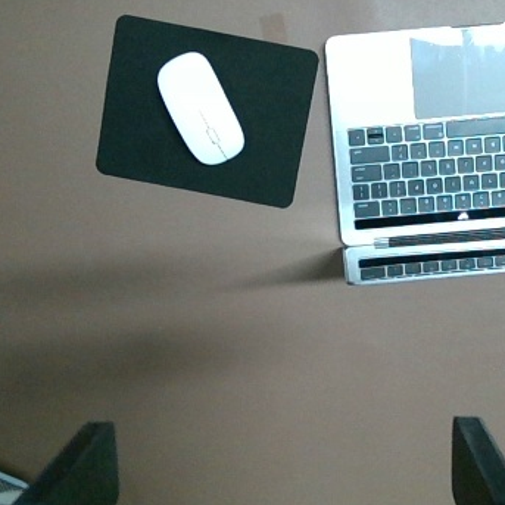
- how long is the mouse seen at (195, 99) actually, not in the image
[millimetres]
= 111
- How far does the camera sit from the mouse seen at (195, 99), in millimetres?
= 556
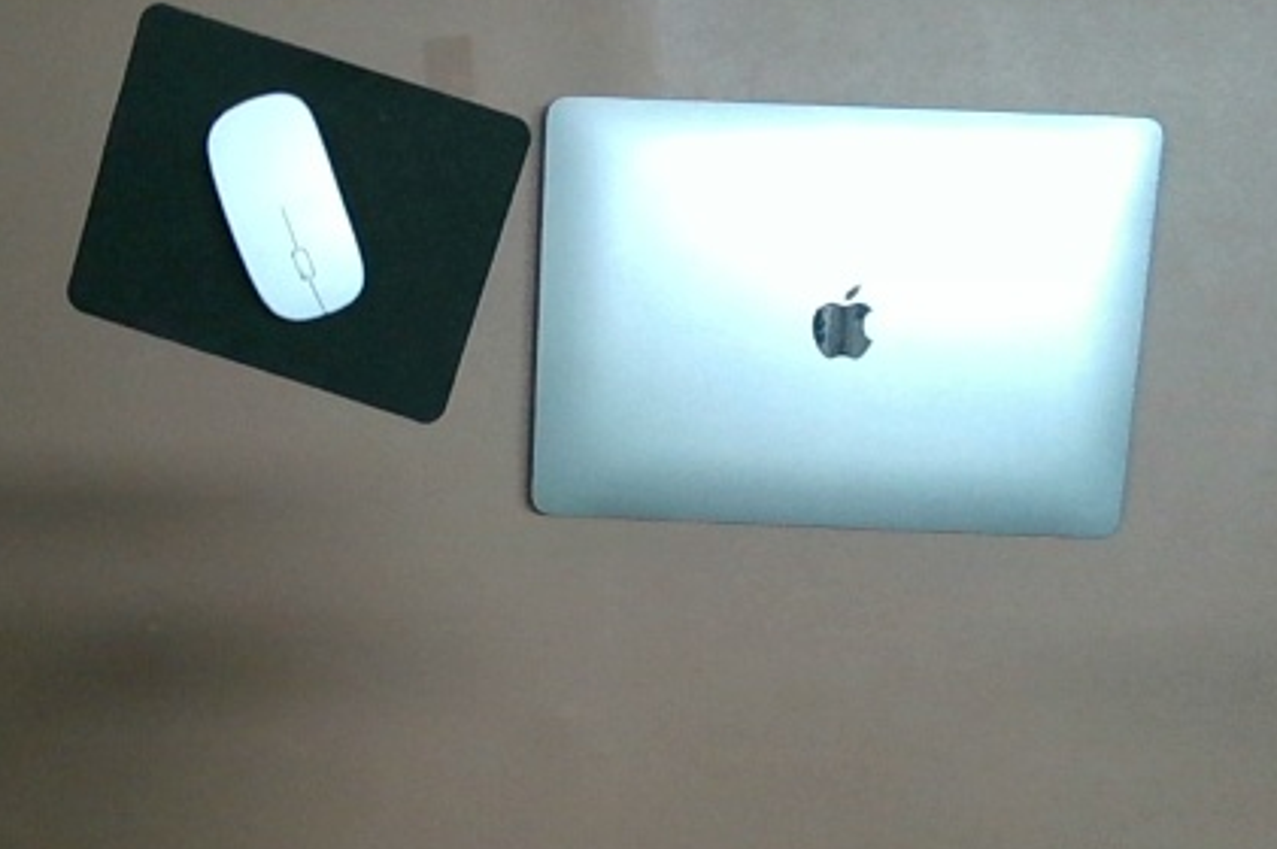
- how long is the laptop seen at (823, 316) actually, not in the image
[millimetres]
= 301
- How far does the camera sit from the laptop seen at (823, 316), in millimetres?
= 591
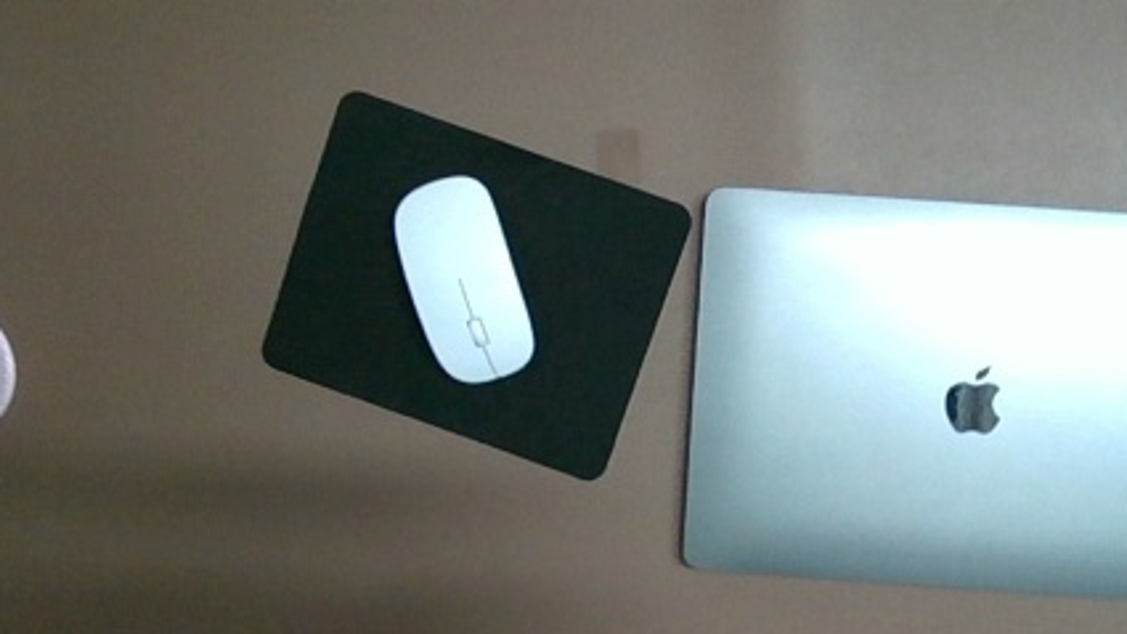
- How far does the camera sit from the laptop seen at (953, 393), in millimetres?
= 562
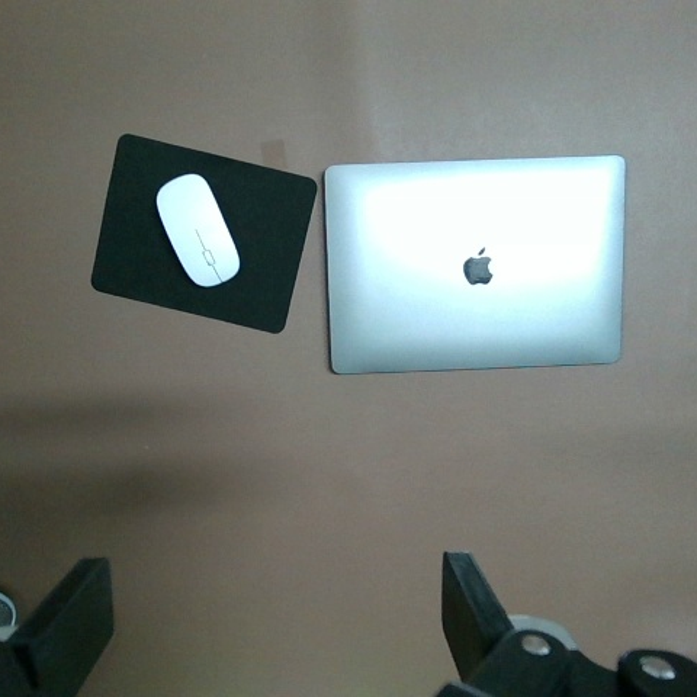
- How far does the camera sit from the laptop seen at (487, 262), in millimetres?
= 573
